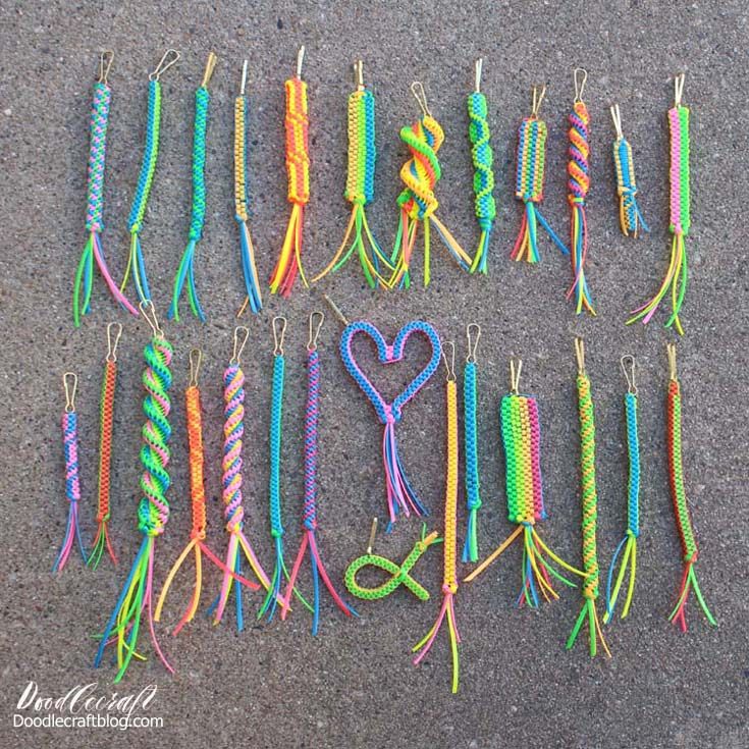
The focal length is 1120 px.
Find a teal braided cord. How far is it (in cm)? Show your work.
Pixel: (471, 462)
Opposite edges: (469, 362), (473, 559)
Size in pixels = √((473 - 469)² + (559 - 362)²) = 197 px
Real size ≈ 13.3 cm
Depth = focal length · real size / size in pixels = 1120 · 13.3 / 197 = 75.6 cm
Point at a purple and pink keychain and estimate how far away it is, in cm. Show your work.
Pixel: (391, 410)
Opposite edges: (371, 324), (391, 528)
Size in pixels = √((391 - 371)² + (528 - 324)²) = 205 px
Real size ≈ 13.8 cm
Depth = focal length · real size / size in pixels = 1120 · 13.8 / 205 = 75.4 cm
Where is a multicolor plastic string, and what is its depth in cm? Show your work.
Pixel: (146, 506)
Opposite edges: (118, 681), (152, 305)
Size in pixels = √((152 - 118)² + (681 - 305)²) = 378 px
Real size ≈ 24.8 cm
Depth = focal length · real size / size in pixels = 1120 · 24.8 / 378 = 73.5 cm
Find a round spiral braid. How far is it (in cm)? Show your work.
Pixel: (579, 202)
Opposite edges: (579, 100), (579, 312)
Size in pixels = 312 - 100 = 212 px
Real size ≈ 14.8 cm
Depth = focal length · real size / size in pixels = 1120 · 14.8 / 212 = 78.2 cm
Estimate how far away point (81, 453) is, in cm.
74.3
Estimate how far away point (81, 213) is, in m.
0.762
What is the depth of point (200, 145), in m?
0.766
